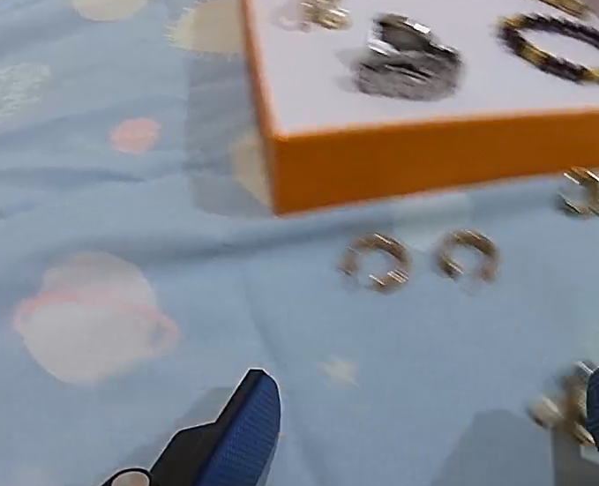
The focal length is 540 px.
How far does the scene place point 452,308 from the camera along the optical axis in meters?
0.148

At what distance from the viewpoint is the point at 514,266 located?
6.12 inches

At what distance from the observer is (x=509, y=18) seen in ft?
0.810

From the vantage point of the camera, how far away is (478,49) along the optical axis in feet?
0.773

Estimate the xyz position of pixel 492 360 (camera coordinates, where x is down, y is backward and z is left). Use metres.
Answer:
(0.032, -0.136, -0.051)

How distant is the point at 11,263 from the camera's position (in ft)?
0.530

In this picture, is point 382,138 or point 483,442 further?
point 382,138

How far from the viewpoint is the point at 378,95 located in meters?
0.210

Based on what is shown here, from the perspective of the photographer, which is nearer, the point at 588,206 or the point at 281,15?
the point at 588,206

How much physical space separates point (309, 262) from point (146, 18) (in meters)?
0.178

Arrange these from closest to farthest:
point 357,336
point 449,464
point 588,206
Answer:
point 449,464 < point 357,336 < point 588,206

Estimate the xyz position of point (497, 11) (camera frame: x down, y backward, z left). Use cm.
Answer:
(-12.7, -26.3, -10.3)

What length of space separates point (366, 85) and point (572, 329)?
12.3 cm

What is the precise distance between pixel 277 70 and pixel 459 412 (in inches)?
6.19

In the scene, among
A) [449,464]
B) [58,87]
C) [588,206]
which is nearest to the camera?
[449,464]

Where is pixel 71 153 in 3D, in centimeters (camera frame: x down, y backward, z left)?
(-3.3, -19.4, 8.9)

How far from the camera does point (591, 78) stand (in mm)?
218

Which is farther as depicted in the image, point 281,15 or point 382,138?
point 281,15

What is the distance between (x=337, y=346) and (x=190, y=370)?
4.0cm

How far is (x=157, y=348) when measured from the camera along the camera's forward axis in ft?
0.470

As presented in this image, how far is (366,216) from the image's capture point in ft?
0.545

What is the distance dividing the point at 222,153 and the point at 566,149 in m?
0.119
